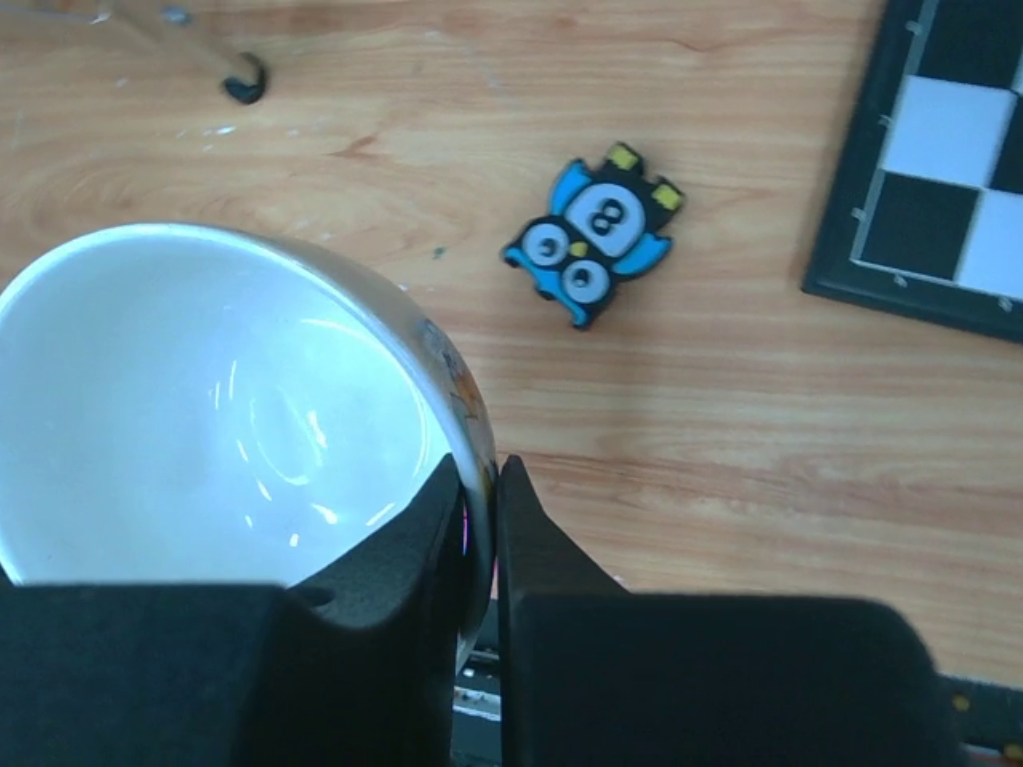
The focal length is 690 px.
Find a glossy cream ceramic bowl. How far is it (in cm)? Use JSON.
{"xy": [222, 398], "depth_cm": 17.5}
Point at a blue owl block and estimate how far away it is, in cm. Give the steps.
Location: (590, 246)
Endpoints: (538, 292), (647, 179)
Size in pixels = √((647 - 538)² + (292 - 179)²) = 157 px
Real size ≈ 6.3 cm
Distance from the camera = focal length × real size / size in pixels = 690 × 6.3 / 157 = 27.7 cm
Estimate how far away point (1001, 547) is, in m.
0.263
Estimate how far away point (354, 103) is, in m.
0.328
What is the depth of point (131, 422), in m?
0.163
